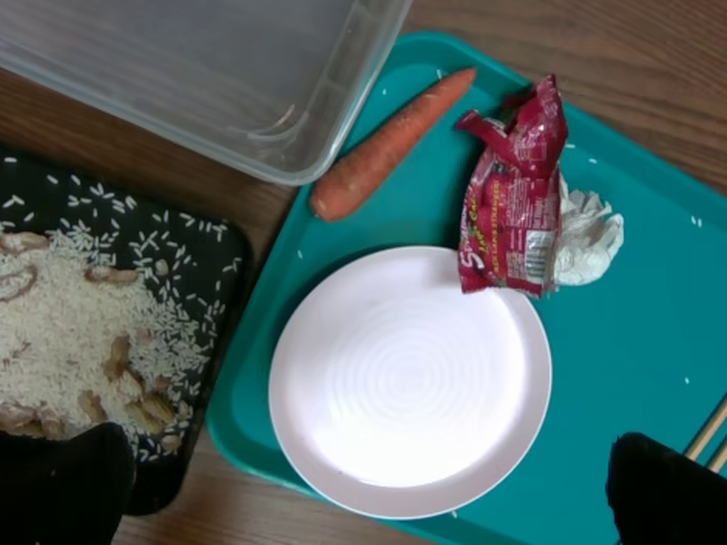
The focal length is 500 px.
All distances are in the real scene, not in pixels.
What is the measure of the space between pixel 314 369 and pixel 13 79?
0.815ft

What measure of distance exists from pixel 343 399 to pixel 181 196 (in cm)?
16.7

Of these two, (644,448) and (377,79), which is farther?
(377,79)

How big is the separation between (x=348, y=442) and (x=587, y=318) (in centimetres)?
19.1

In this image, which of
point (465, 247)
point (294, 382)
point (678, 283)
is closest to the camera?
point (465, 247)

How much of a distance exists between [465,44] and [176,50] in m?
0.17

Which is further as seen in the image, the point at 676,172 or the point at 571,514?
the point at 571,514

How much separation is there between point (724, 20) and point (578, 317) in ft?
0.74

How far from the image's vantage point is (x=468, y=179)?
1.084 feet

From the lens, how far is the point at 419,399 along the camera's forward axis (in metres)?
0.34

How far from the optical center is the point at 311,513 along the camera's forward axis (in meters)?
0.35

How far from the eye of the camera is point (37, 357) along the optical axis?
0.31 m

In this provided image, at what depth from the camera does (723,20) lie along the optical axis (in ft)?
1.11

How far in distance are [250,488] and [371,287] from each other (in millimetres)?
163

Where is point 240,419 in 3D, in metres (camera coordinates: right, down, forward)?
(-0.083, 0.099, 0.337)

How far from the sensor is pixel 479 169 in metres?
0.31

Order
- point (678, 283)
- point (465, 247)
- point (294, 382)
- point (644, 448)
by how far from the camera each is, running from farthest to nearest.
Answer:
1. point (678, 283)
2. point (294, 382)
3. point (465, 247)
4. point (644, 448)

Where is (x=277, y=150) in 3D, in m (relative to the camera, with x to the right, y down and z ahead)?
(-0.053, -0.074, 0.307)

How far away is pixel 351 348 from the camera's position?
33.2 cm

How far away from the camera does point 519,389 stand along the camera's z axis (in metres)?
0.34

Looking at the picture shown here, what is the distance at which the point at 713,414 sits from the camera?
1.250ft

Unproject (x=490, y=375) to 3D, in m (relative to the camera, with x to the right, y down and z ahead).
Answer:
(0.088, 0.072, 0.345)

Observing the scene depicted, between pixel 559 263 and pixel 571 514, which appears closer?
pixel 559 263
